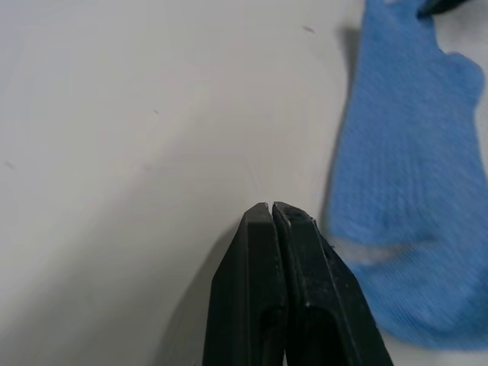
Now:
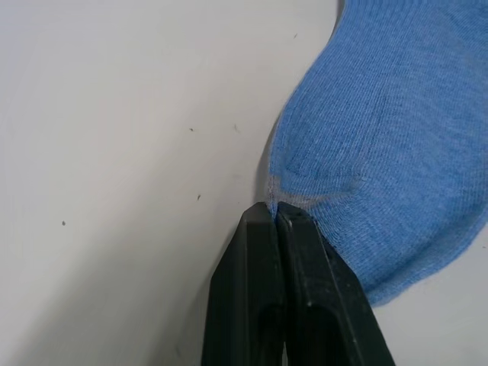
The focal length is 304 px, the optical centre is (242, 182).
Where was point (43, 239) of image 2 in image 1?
out of view
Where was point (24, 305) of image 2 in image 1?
out of view
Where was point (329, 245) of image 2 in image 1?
on the gripper
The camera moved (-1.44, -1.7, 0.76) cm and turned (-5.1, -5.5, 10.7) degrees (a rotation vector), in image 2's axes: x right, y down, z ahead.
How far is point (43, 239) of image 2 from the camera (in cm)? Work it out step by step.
Same point in image 1: out of view, so can't triangulate
Estimated depth ≈ 9.2 cm
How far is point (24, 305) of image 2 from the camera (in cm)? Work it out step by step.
Same point in image 1: out of view, so can't triangulate
Estimated depth ≈ 8.3 cm
